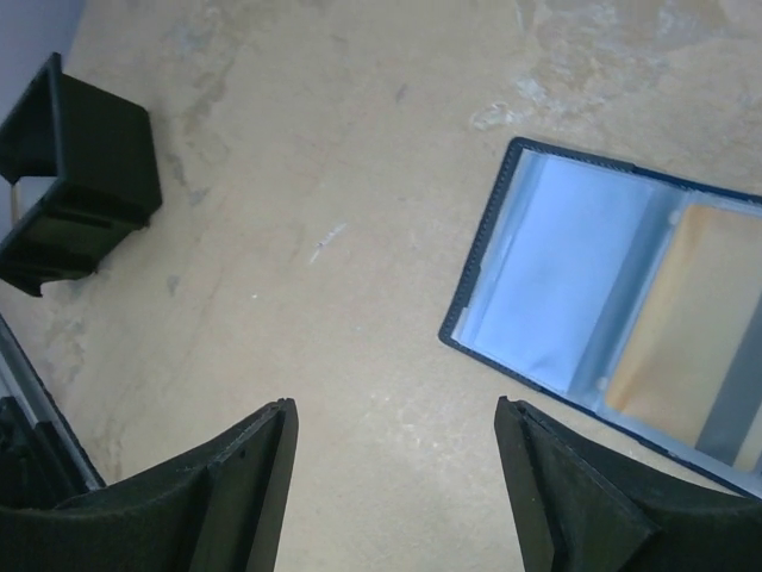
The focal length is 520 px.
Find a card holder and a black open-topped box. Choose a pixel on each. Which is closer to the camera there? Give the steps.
Card holder: pixel (663, 297), depth ~ 20.8 cm
Black open-topped box: pixel (74, 136), depth ~ 37.4 cm
Comparison: 20.8 < 37.4
Closer: card holder
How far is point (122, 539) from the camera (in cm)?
5.5
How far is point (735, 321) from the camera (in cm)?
19.4
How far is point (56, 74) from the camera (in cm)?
38.1
